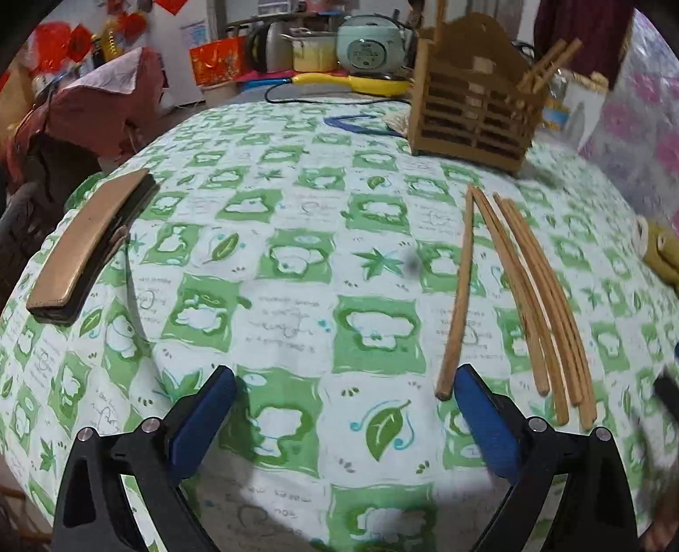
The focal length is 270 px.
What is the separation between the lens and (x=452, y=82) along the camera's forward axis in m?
0.21

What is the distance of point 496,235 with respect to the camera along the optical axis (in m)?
0.18

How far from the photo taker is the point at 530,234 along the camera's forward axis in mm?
193

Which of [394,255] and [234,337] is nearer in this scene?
[234,337]

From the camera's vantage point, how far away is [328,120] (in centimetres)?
33.0

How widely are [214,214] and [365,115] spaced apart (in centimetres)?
29.2

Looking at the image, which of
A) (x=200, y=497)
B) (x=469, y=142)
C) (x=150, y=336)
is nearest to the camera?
(x=200, y=497)

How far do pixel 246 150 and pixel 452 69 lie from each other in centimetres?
23.4

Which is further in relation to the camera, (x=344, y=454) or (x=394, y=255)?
(x=394, y=255)

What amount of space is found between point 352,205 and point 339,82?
0.52 meters

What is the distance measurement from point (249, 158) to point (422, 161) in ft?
0.59

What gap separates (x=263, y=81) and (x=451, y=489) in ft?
3.37

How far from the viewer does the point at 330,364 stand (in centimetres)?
11.9

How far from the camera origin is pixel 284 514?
0.230 feet

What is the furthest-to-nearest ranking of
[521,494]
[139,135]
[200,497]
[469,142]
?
[139,135] → [469,142] → [200,497] → [521,494]

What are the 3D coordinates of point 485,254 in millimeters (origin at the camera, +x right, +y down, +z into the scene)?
(104, -16, 173)

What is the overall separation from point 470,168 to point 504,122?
74 mm

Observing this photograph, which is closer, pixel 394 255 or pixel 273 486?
pixel 273 486

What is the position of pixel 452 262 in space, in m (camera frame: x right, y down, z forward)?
(0.073, -0.010, 0.166)

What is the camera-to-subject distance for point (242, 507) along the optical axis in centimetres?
7.0

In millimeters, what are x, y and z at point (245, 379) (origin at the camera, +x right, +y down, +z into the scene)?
(-42, 46, 111)

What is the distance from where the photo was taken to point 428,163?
0.26m

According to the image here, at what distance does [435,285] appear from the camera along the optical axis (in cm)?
15.3
